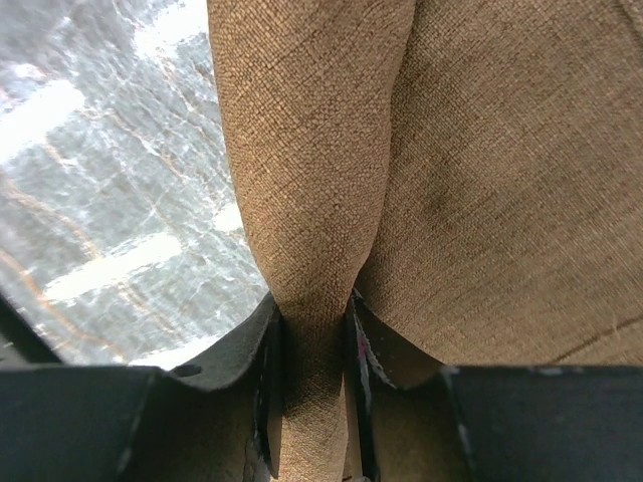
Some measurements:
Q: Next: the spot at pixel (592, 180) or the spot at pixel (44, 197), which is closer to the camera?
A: the spot at pixel (592, 180)
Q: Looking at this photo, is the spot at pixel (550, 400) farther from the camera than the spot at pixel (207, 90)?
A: no
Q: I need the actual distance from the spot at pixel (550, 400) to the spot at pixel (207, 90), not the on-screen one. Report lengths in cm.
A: 12.5 cm
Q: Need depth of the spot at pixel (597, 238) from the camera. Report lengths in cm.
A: 12.7 cm
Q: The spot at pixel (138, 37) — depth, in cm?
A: 12.1 cm
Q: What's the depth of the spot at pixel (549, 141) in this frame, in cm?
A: 11.6 cm
